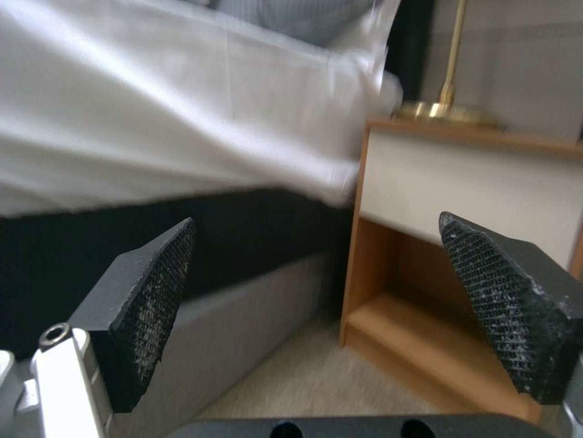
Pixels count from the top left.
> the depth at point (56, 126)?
8.5 inches
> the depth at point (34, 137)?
8.2 inches
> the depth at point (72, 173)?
9.1 inches
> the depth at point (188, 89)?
11.4 inches
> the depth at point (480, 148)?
16.0 inches
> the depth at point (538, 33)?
23.4 inches
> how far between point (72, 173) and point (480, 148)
18.6 inches
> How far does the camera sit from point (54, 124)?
8.4 inches
